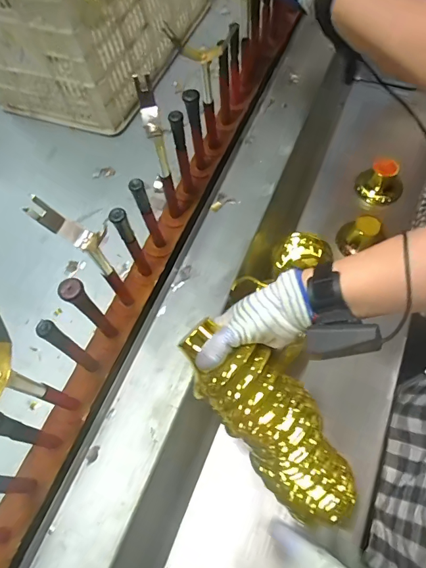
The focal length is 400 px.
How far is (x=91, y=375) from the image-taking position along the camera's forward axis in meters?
0.530

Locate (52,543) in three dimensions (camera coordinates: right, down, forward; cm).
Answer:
(-18.5, 29.9, 46.6)

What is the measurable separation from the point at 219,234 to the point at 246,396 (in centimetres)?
28.2

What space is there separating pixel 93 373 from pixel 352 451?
1.496 feet

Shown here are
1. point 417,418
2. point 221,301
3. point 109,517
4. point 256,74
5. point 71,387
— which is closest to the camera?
point 109,517

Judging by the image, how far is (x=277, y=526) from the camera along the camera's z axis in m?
0.457

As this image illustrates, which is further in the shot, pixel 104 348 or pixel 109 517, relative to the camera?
pixel 104 348

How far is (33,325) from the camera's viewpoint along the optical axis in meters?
0.602

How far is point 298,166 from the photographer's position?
96.2 cm

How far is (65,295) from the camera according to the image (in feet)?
1.381

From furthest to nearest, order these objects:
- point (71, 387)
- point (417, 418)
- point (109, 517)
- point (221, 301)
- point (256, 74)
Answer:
point (256, 74)
point (417, 418)
point (221, 301)
point (71, 387)
point (109, 517)

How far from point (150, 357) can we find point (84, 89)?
18.83 inches

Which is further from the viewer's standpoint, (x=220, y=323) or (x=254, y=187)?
(x=254, y=187)

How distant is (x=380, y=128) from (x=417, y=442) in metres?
0.600

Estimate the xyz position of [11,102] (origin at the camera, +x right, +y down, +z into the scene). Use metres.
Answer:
(-0.404, -0.365, 0.812)

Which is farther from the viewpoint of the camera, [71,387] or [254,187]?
[254,187]

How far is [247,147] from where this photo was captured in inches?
28.08

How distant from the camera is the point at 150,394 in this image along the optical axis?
0.532m

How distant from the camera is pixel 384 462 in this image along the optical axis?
0.705 meters

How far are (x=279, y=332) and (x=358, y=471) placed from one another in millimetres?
391

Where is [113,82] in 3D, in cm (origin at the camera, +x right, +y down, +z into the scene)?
(-17.5, -35.4, 71.1)

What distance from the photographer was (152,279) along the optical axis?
589mm

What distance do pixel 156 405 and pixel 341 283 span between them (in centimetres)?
28.4
